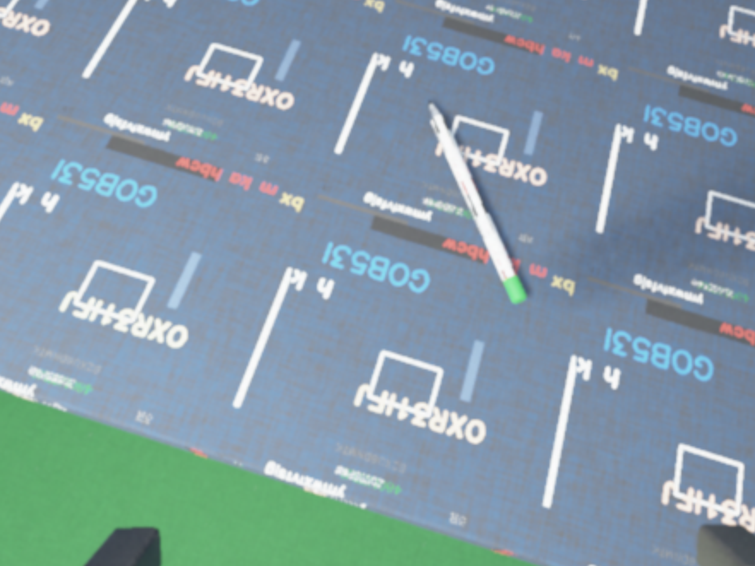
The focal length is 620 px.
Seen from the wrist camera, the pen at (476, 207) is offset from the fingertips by 4.9 cm right.
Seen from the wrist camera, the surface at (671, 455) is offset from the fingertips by 14.9 cm right.
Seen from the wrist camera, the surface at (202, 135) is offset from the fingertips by 12.0 cm left.
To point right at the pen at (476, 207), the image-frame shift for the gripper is up.
